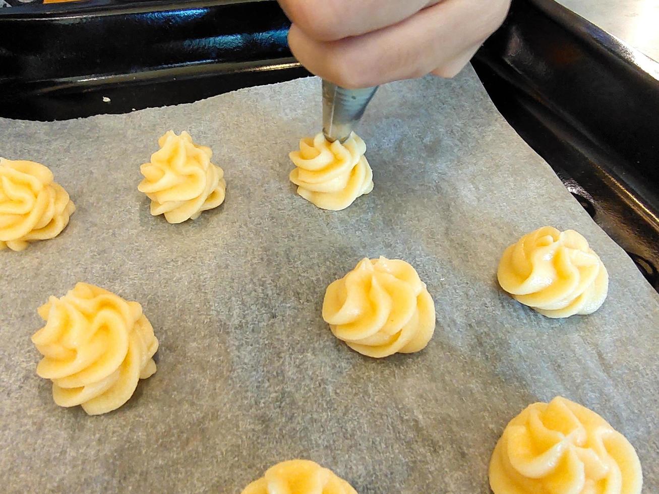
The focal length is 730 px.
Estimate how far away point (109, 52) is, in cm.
35.4
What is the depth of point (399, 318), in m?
0.268
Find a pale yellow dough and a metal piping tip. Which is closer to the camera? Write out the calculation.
Pale yellow dough: at (94, 348), depth ≈ 25.6 cm
Metal piping tip: at (343, 109), depth ≈ 29.1 cm
Depths: 25.6 < 29.1
Closer: pale yellow dough
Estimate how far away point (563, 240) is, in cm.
28.9
